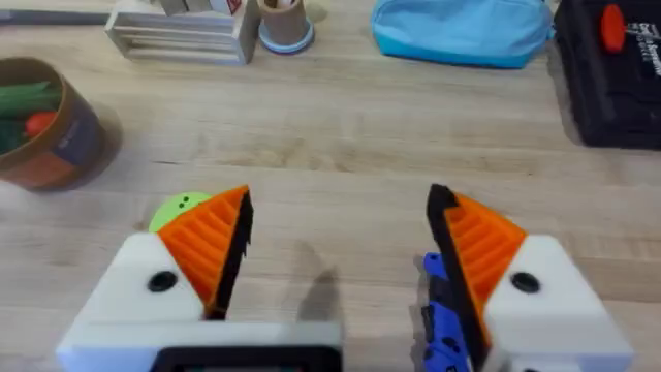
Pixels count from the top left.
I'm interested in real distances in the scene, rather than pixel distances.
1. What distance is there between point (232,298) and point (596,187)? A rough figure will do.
As the crow flies, point (232,298) to point (596,187) is 452 mm.
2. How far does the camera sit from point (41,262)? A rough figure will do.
From the look of it, point (41,262) is 427 mm from the camera.
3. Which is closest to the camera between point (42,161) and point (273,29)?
Between point (42,161) and point (273,29), the one that comes first in depth is point (42,161).
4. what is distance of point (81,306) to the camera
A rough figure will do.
The depth at point (81,306) is 408 mm.
